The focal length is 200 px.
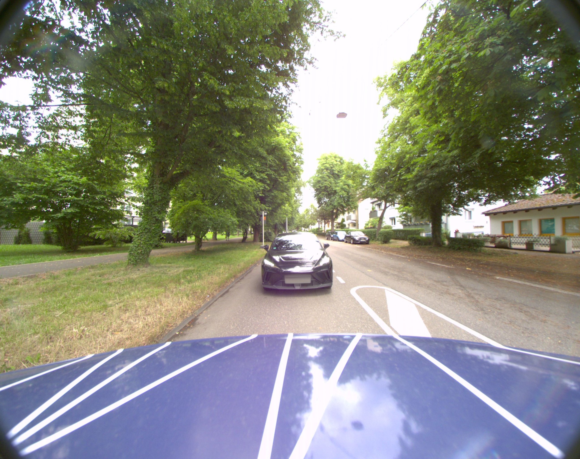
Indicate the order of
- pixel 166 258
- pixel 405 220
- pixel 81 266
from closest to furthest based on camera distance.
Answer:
pixel 81 266, pixel 166 258, pixel 405 220

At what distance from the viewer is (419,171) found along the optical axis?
988 cm

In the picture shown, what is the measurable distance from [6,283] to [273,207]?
45.3 feet

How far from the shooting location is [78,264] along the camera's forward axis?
8.78m

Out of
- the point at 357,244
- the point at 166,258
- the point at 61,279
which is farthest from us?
the point at 357,244

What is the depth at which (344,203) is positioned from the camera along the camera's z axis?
118ft

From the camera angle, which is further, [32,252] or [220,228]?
[32,252]

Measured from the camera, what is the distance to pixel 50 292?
4.64m

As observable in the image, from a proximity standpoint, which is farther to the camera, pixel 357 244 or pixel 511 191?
pixel 357 244

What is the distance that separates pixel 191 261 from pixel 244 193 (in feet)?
19.4

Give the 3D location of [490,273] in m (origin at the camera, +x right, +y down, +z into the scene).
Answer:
(7.23, 1.49, 7.38)

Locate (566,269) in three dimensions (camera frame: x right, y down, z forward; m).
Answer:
(10.49, 1.41, 7.75)

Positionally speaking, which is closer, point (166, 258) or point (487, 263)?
point (487, 263)

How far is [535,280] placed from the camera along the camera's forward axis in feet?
20.6

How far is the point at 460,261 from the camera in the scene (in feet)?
33.3

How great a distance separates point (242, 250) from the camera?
1548cm

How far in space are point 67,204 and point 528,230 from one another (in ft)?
97.9

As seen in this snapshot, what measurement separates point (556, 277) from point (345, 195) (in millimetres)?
29477

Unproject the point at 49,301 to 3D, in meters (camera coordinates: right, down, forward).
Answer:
(-4.84, 1.39, 4.07)

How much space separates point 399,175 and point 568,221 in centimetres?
1061

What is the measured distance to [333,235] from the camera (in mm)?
29737

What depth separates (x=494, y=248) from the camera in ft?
46.9

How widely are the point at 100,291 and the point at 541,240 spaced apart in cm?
2351
